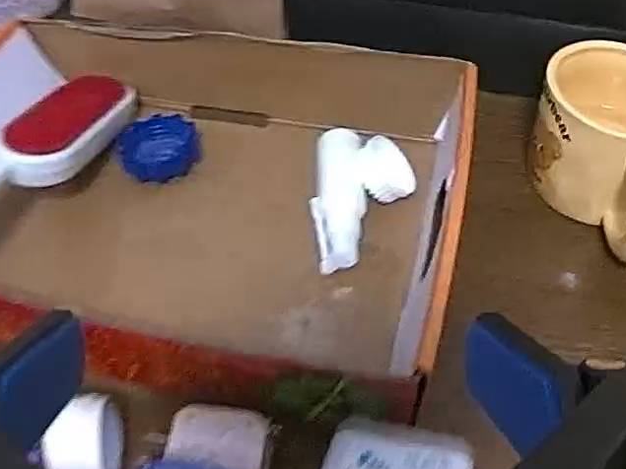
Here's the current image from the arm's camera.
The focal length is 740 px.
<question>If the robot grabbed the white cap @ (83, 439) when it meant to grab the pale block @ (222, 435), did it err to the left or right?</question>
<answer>Left.</answer>
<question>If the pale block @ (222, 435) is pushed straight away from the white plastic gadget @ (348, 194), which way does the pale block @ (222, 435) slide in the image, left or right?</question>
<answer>Left.</answer>
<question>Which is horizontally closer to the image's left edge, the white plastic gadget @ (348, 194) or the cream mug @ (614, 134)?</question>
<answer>The white plastic gadget.</answer>
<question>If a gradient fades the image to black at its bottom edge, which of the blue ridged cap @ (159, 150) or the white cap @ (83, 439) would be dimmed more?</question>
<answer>The white cap.</answer>
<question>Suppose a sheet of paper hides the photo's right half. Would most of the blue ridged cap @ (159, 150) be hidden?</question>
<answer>No.</answer>
